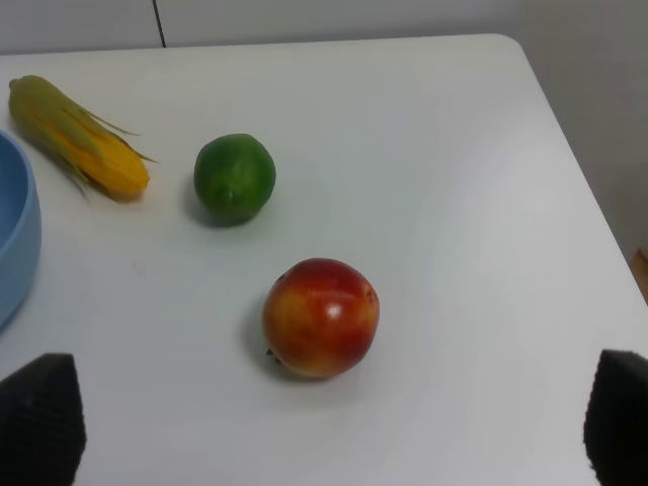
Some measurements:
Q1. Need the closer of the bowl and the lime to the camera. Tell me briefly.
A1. The bowl is closer to the camera.

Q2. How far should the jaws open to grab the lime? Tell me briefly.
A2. Best guess: 66 millimeters.

